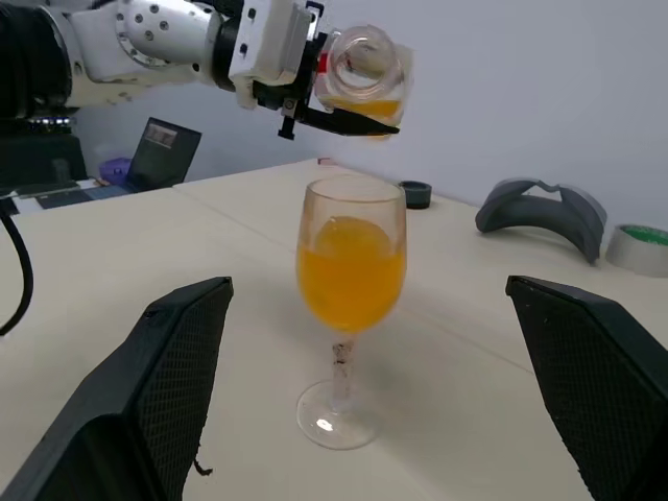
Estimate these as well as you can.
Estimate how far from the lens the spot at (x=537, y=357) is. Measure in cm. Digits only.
9.0
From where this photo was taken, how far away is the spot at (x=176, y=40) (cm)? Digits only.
26.6
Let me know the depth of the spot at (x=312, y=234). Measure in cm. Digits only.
22.9
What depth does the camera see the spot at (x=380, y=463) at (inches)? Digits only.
10.5
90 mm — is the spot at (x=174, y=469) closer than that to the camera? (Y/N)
Y
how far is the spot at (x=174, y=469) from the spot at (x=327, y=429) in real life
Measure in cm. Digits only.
24.1
